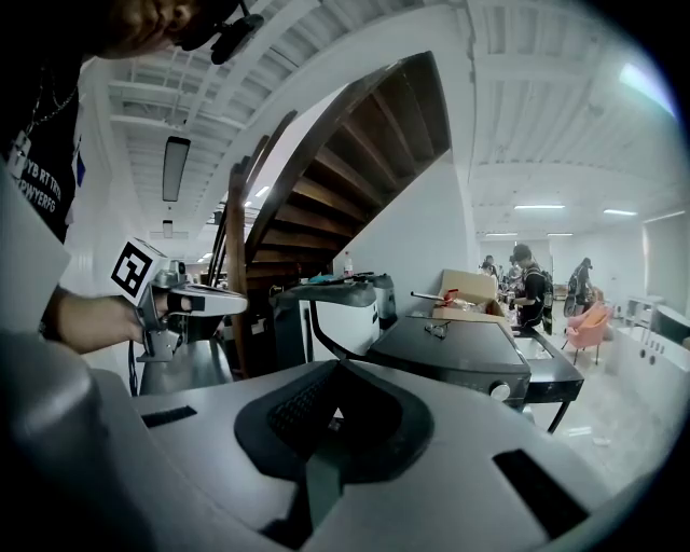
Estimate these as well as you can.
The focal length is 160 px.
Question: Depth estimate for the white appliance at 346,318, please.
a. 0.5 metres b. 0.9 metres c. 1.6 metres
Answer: b

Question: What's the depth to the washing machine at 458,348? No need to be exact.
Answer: 0.5 metres

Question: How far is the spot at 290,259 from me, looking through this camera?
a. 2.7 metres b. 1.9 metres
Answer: b

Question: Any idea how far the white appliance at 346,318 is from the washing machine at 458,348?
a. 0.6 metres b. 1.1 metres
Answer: a

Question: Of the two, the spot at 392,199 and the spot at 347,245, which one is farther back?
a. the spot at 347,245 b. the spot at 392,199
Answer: a

